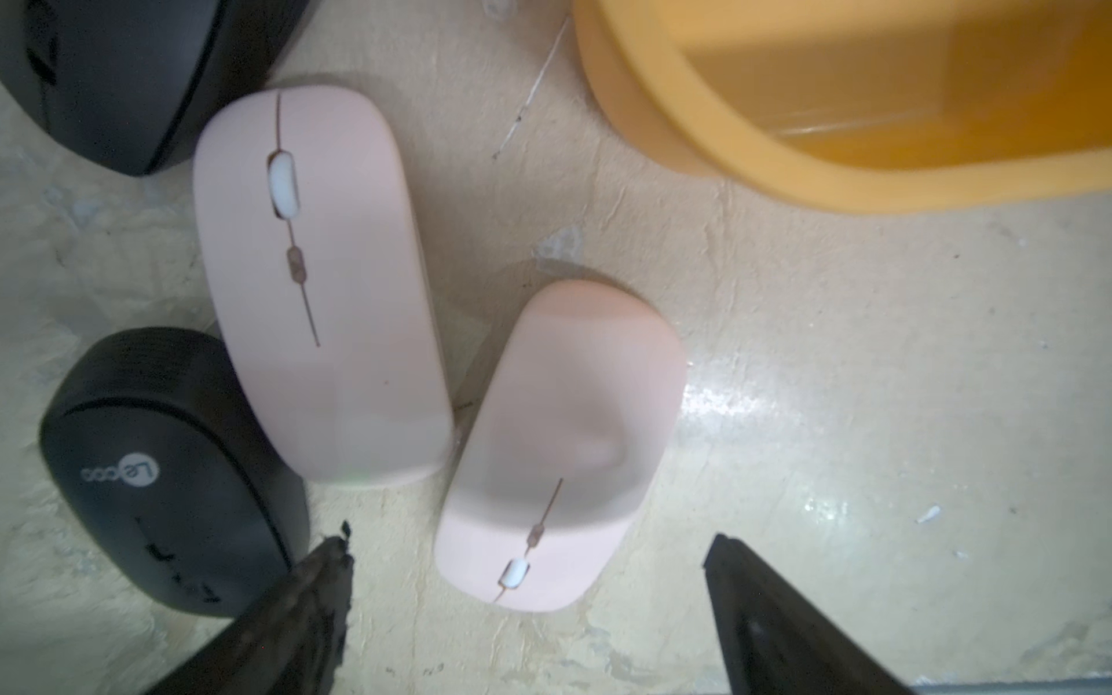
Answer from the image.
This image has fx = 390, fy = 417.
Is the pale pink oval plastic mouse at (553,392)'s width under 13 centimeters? yes
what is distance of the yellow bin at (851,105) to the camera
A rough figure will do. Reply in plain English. Roughly 11 centimeters.
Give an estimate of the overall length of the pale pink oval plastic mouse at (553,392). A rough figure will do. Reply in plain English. My estimate is 11 centimeters.
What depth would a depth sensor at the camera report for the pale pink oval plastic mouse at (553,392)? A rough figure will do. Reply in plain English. Close to 12 centimeters.
